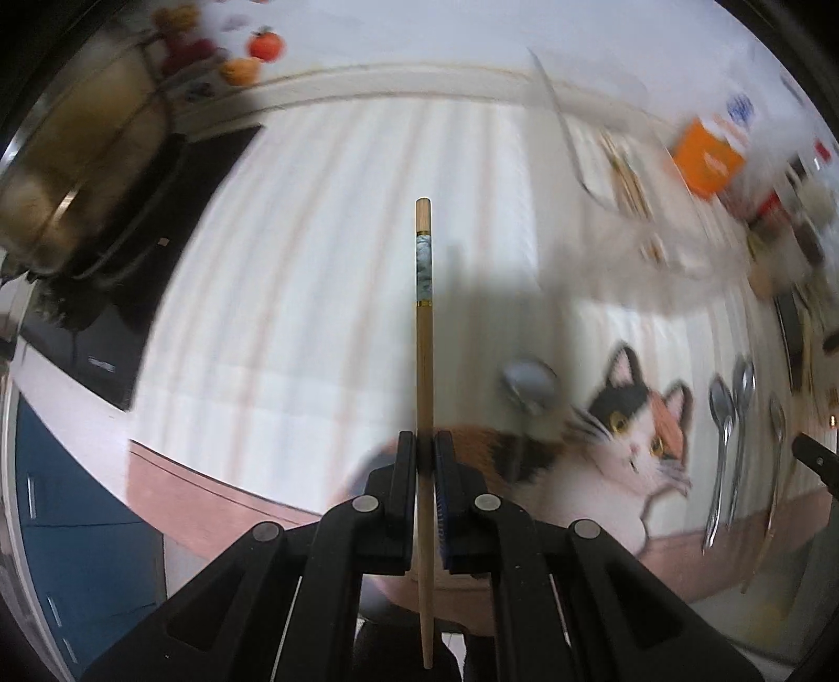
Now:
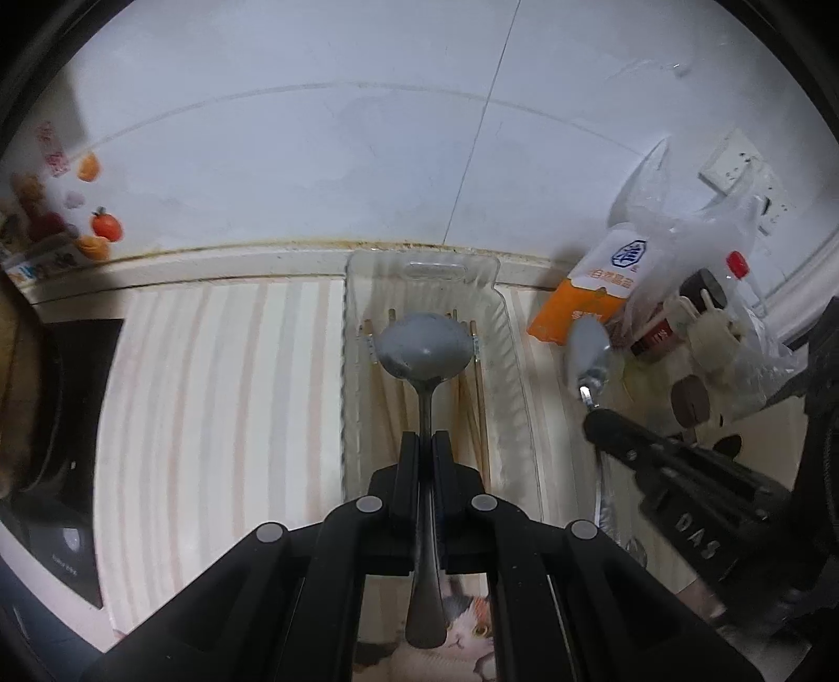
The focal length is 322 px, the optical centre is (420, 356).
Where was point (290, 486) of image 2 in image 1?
[453, 226]
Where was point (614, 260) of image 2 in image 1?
[730, 110]
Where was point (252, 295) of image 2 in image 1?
[414, 104]
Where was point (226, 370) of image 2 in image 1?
[387, 142]
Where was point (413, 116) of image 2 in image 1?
out of view
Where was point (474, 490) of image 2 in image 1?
on the gripper
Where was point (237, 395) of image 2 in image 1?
[399, 158]
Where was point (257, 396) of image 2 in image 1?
[421, 159]
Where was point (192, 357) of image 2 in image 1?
[347, 136]
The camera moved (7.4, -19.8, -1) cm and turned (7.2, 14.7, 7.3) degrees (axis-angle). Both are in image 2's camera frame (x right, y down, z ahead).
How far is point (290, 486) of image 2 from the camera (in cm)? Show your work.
Match in image 1: (453, 226)
Lens distortion: too large to triangulate
Depth ≈ 27.1 cm
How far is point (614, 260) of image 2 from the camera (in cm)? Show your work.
Match in image 1: (730, 110)
Lens distortion: too large to triangulate
Depth ≈ 26.3 cm
